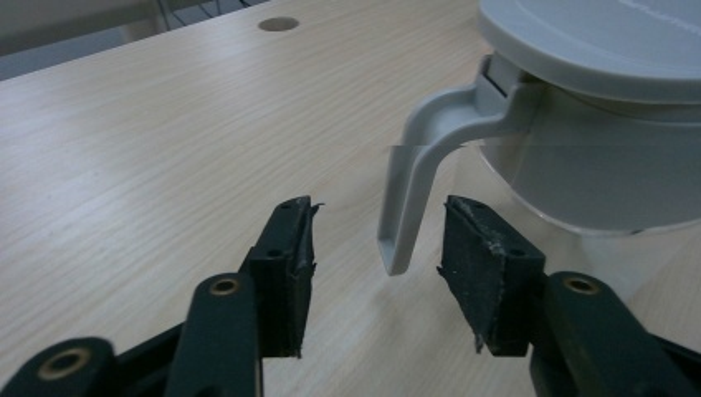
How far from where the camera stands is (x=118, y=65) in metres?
0.349

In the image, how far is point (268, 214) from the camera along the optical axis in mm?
205

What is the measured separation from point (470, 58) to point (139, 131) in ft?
0.983

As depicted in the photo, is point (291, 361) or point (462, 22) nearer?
point (291, 361)

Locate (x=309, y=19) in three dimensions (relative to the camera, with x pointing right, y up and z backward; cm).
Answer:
(-5.0, 22.0, -43.8)

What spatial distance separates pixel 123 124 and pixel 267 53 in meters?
0.156

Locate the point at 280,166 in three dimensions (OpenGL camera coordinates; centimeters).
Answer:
(-4.6, 2.1, -23.5)

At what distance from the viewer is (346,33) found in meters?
0.401

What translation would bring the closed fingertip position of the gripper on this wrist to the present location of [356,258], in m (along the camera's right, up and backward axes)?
(-0.007, -0.023, -0.069)

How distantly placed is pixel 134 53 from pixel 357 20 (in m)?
0.250

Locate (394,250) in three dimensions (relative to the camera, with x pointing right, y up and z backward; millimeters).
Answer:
(18, -21, -149)

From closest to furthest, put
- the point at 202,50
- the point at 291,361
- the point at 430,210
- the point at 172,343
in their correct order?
1. the point at 172,343
2. the point at 291,361
3. the point at 430,210
4. the point at 202,50

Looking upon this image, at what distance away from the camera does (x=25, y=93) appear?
0.309 metres

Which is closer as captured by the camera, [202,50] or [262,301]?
[262,301]

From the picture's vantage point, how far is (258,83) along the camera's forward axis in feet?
1.040

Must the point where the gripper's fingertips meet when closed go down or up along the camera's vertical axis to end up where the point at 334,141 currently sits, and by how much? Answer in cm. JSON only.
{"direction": "up", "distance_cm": 4.8}

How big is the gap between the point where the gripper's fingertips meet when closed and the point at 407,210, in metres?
0.022

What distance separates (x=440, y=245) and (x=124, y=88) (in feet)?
0.992

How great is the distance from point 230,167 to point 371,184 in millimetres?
93

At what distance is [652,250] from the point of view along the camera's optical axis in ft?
0.606

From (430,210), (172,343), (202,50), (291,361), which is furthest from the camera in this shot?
(202,50)

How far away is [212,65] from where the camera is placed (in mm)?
346

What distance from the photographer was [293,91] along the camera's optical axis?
12.07 inches

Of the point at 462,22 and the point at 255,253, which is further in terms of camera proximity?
the point at 462,22

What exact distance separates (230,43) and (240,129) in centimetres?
17.1

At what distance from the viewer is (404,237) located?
14.1 centimetres

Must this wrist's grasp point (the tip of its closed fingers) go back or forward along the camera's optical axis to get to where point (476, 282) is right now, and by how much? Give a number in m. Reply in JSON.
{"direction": "back", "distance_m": 0.030}
